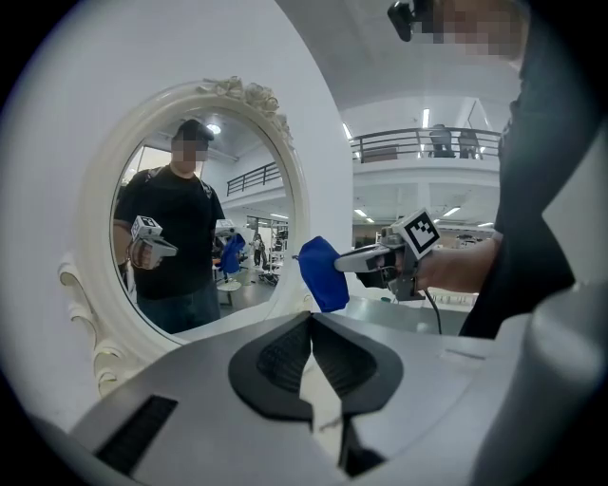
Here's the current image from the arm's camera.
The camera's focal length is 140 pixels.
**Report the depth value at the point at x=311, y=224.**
The z-distance from the camera to the point at x=311, y=224 is 533 millimeters.

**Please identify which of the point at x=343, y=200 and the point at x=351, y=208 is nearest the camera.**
When the point at x=343, y=200 and the point at x=351, y=208 are compared by distance to the camera, the closer is the point at x=343, y=200.

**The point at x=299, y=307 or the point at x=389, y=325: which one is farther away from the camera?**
Of the point at x=299, y=307 and the point at x=389, y=325, the one with the larger depth is the point at x=389, y=325.

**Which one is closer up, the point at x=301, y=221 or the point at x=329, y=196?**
Between the point at x=301, y=221 and the point at x=329, y=196, the one more in the foreground is the point at x=301, y=221.

